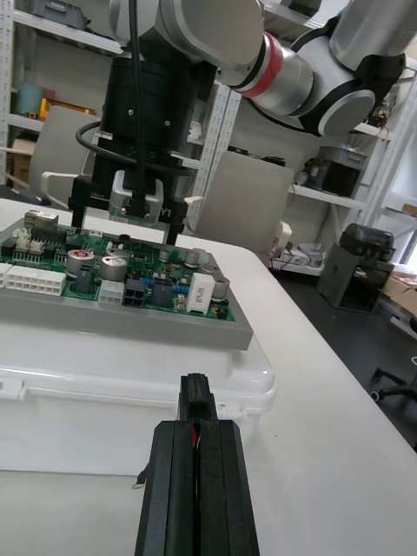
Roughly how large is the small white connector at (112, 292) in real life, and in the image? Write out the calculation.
Real span ≈ 1.4 cm
Opposite edges: (100, 290), (122, 294)
Span in the image = sqrt((122 - 100)^2 + (294 - 290)^2) = 22 px
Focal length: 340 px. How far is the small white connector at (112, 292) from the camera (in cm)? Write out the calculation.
Depth = focal length * real span / span in the image = 340 * 1.4 / 22 = 21.6 cm
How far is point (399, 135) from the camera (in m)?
2.665
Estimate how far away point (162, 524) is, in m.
0.075
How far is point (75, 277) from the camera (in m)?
0.233
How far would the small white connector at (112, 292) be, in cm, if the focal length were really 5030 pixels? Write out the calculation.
Depth = focal length * real span / span in the image = 5030 * 1.4 / 22 = 320.1 cm
